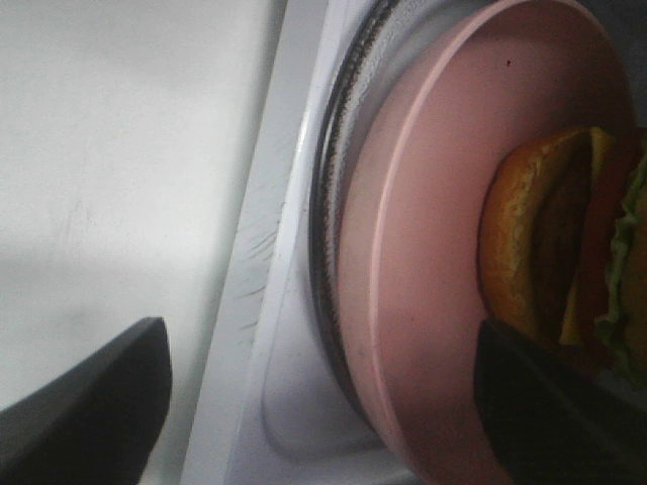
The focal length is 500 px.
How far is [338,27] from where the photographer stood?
0.593ft

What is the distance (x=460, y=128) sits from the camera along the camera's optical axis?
230 millimetres

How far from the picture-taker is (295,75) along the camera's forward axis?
0.187 m

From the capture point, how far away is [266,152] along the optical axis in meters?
0.193

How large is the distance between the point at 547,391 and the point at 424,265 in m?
0.139

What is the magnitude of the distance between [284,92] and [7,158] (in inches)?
3.74

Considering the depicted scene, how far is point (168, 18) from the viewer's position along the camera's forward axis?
0.189m

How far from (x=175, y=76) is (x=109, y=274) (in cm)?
7.8

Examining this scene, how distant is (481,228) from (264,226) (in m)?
0.118

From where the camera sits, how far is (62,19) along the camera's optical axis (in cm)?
16.7

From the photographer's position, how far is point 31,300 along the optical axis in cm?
17.1

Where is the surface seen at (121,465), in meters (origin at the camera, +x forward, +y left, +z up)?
(0.093, 0.037, -0.044)

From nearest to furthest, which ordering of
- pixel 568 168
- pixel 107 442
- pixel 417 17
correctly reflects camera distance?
pixel 107 442
pixel 417 17
pixel 568 168

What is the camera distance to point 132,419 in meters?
0.097

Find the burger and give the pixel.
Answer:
[551, 252]

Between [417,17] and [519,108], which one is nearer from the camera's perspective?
[417,17]

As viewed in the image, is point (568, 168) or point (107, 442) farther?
point (568, 168)

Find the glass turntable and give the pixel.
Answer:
(338,202)

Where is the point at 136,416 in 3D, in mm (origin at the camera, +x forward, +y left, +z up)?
(99, 36, -38)
